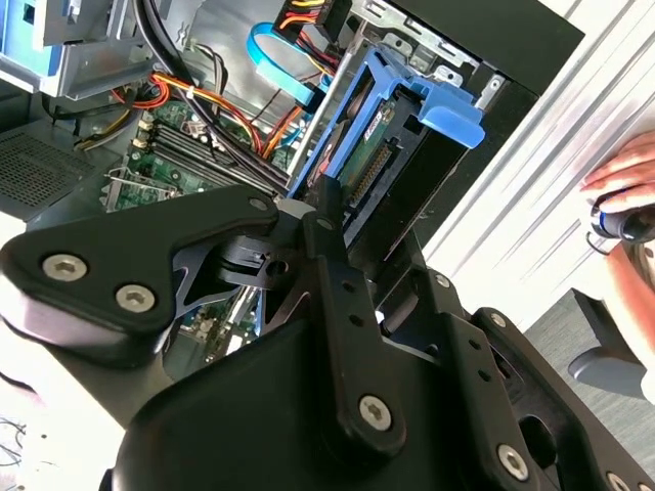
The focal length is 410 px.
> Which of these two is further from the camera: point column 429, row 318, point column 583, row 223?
point column 583, row 223
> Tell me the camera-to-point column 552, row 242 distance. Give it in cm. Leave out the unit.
46.3
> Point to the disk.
column 373, row 154
